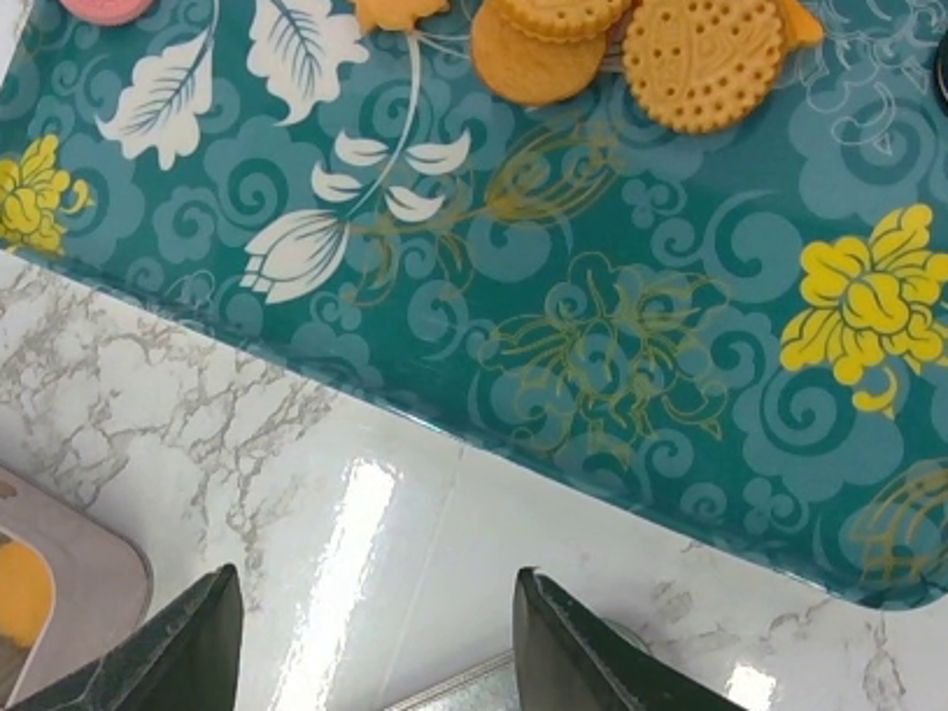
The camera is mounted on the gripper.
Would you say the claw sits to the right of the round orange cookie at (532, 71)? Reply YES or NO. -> NO
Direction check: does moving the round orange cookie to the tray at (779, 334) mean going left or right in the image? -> right
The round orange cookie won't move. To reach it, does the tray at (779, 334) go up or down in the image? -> up
